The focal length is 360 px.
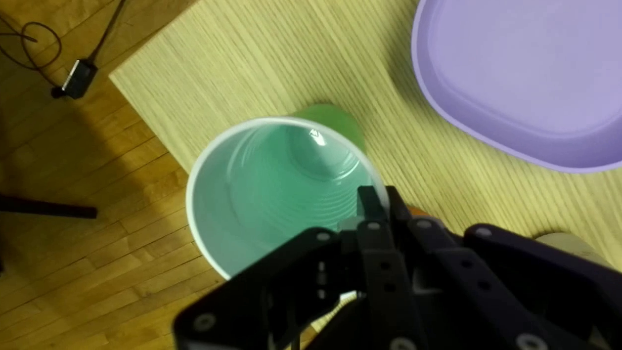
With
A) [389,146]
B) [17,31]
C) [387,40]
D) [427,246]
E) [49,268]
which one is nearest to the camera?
[427,246]

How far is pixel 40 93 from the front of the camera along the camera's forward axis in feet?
3.50

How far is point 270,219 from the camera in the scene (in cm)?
21.0

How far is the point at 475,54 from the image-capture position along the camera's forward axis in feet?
0.81

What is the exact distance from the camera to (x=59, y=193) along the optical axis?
1.17 m

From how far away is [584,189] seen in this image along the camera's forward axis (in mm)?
274

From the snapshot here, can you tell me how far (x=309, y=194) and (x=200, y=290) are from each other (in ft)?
3.75

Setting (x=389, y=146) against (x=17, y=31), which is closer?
(x=389, y=146)

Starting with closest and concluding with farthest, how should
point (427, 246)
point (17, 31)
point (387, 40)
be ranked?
point (427, 246) → point (387, 40) → point (17, 31)

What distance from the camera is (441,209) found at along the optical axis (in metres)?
0.29

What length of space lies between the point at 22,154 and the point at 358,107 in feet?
4.21

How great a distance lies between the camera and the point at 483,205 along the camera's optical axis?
28.8 centimetres

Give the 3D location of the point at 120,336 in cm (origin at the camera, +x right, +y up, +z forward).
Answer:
(-72.1, -61.5, 137.9)

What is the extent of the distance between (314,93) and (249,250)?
133mm

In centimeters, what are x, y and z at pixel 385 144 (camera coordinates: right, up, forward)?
(5.8, 2.4, 27.8)

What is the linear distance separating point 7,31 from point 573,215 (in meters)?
1.36

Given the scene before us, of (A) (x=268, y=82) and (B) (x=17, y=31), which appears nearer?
(A) (x=268, y=82)

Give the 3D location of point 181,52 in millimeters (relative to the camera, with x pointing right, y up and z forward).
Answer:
(-96, 91, 270)

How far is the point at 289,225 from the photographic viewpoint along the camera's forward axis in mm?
215

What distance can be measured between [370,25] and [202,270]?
44.54 inches

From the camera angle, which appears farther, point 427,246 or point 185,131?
point 185,131

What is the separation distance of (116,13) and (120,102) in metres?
0.23

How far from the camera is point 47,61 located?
3.395 feet
